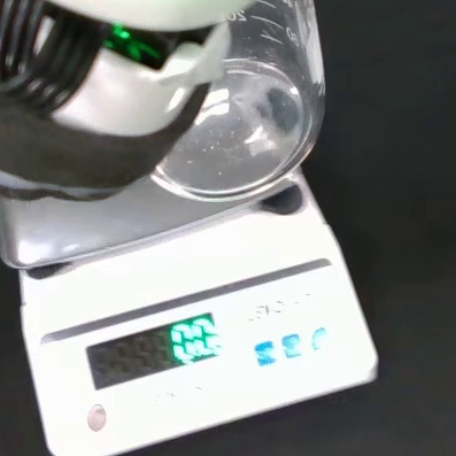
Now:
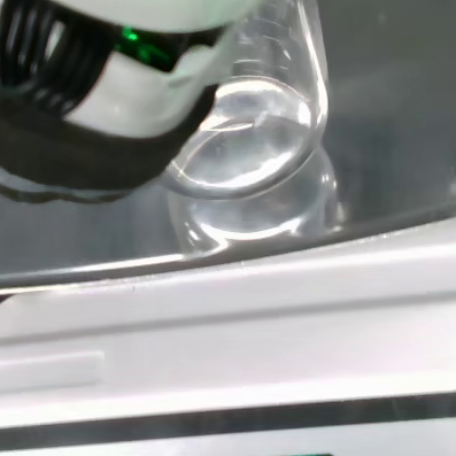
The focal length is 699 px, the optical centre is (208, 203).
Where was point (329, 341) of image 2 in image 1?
[207, 267]
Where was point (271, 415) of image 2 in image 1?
[186, 299]
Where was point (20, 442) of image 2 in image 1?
[74, 333]
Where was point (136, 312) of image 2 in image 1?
[119, 272]
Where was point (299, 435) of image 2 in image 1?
[199, 305]
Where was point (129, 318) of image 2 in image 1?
[116, 275]
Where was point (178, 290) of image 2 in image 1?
[137, 260]
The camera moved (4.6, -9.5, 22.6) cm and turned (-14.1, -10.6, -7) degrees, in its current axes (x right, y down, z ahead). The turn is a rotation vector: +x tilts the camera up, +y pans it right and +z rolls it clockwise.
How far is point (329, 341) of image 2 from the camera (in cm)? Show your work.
Match in image 1: (207, 267)
Lens distortion: small
Without the rotation = (207, 267) rotated by (14.1, 10.6, 7) degrees = (341, 101)
Shift in y = 101 - 341 = -240 px
Pixels from centre = 101 - 203 = -102 px
Depth = (focal length · move down - pixels from centre · move ahead) / shift = (699 · (-9.5) - (-102) · 22.6) / (-240) = (-6640.5 - (-2305.2)) / (-240) = -4335.3 / (-240) = 18.1 cm
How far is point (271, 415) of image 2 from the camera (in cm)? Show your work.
Match in image 1: (186, 299)
Lens distortion: small
Without the rotation = (186, 299) rotated by (14.1, 10.6, 7) degrees = (315, 131)
Shift in y = 131 - 415 = -284 px
Pixels from centre = 131 - 203 = -72 px
Depth = (focal length · move down - pixels from centre · move ahead) / shift = (699 · (-9.5) - (-72) · 22.6) / (-284) = (-6640.5 - (-1627.2)) / (-284) = -5013.3 / (-284) = 17.7 cm
